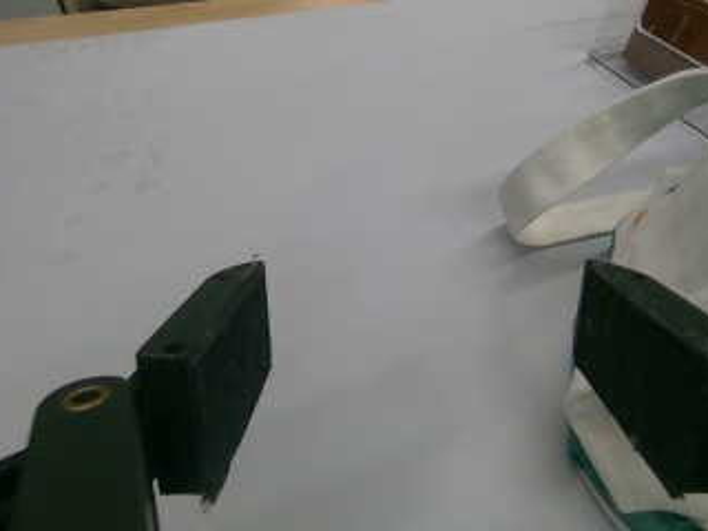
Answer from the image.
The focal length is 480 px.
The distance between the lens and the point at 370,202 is 9.7 in.
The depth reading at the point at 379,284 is 8.4 in.
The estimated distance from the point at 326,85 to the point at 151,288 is 7.4 in.
